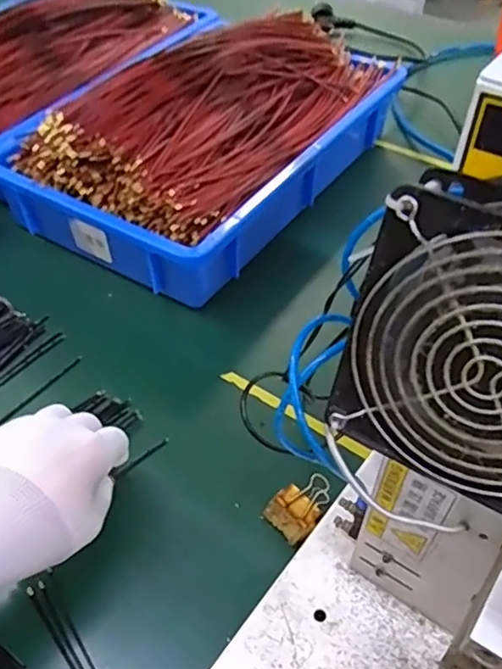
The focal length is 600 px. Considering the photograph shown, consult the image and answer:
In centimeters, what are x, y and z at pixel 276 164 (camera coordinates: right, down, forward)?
(2.6, -17.0, 64.2)

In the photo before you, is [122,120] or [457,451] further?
[122,120]

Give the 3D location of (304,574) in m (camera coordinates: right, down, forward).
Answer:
(0.036, 0.161, 0.382)

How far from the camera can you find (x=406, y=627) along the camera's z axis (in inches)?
14.01

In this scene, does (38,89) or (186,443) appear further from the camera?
(38,89)

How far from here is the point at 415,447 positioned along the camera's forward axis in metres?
0.271

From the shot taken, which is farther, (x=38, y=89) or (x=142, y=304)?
(x=38, y=89)

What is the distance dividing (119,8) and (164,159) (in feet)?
1.393

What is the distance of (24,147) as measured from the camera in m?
0.673

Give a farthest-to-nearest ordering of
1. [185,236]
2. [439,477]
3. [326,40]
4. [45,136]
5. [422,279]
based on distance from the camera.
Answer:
[326,40] > [45,136] > [185,236] > [439,477] > [422,279]

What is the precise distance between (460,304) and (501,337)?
0.064 ft

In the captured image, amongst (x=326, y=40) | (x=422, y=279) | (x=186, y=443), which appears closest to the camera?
(x=422, y=279)

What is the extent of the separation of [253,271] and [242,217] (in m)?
0.072

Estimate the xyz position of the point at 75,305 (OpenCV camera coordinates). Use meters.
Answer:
(-0.178, -0.027, 0.615)

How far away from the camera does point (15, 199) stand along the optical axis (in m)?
0.655

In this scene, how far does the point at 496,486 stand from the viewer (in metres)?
0.255

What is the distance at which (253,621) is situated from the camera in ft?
1.182

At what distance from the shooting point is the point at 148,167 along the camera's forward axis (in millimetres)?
582

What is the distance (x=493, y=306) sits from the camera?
231 millimetres

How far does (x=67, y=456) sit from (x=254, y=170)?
1.235 ft

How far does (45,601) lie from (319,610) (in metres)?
0.187

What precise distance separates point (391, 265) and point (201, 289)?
352 millimetres

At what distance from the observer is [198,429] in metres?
0.499
